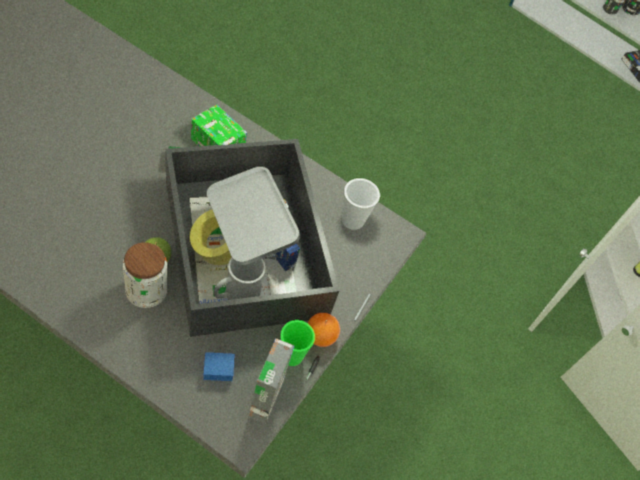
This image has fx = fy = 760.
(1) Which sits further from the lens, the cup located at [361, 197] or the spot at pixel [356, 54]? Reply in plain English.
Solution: Depth comparison of the spot at pixel [356, 54] and the cup located at [361, 197]: the farther is the spot at pixel [356, 54].
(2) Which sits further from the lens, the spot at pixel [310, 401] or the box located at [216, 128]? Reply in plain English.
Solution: Depth comparison of the box located at [216, 128] and the spot at pixel [310, 401]: the farther is the spot at pixel [310, 401].
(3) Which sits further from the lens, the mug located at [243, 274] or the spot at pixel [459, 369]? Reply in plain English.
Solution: Depth comparison of the spot at pixel [459, 369] and the mug located at [243, 274]: the farther is the spot at pixel [459, 369].
